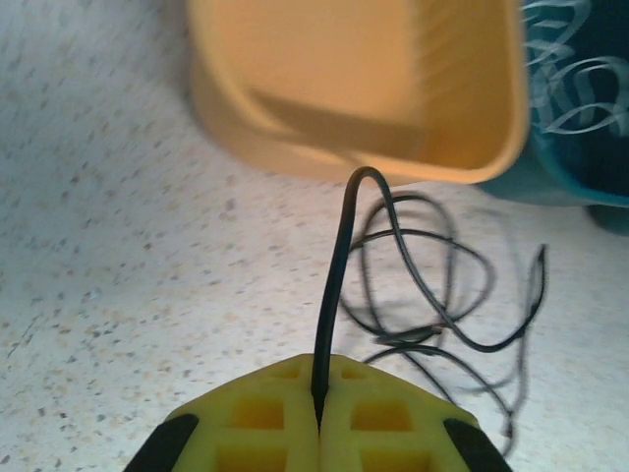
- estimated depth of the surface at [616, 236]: 350 millimeters
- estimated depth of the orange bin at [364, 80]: 224 millimeters
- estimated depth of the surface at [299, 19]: 208 millimeters
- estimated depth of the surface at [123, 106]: 165 millimeters
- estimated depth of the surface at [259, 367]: 180 millimeters
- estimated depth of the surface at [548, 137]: 301 millimeters
